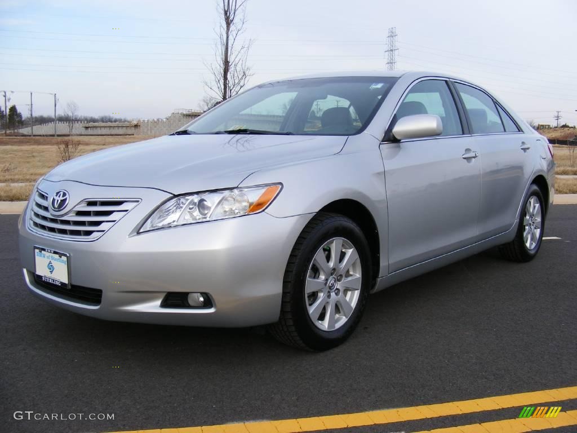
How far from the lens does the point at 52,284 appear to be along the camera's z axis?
302 cm

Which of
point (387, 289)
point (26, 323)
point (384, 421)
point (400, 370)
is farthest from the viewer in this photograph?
point (387, 289)

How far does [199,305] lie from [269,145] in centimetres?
106

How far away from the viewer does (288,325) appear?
2980mm

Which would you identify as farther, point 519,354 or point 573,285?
point 573,285

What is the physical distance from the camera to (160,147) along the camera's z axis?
3551mm

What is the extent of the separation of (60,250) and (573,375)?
2.70 meters

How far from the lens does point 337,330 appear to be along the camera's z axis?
325cm

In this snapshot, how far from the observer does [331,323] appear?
321 centimetres

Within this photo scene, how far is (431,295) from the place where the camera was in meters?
4.38

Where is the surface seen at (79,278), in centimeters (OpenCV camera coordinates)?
(-103, 30, 283)

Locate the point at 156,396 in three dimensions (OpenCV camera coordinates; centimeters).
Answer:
(-61, 84, 268)

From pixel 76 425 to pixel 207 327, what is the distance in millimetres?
1176

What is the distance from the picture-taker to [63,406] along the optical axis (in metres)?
2.57

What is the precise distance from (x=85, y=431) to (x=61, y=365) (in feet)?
2.32

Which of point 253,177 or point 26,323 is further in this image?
point 26,323

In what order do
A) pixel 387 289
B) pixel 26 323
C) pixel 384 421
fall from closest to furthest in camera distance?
pixel 384 421
pixel 26 323
pixel 387 289

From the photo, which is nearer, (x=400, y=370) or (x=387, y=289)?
(x=400, y=370)

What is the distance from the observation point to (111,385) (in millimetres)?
2771

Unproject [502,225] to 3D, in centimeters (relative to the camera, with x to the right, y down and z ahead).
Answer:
(178, 7, 480)

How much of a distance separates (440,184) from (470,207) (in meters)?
0.49

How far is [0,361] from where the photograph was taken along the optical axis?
9.98 feet

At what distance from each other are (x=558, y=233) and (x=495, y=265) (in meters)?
2.06
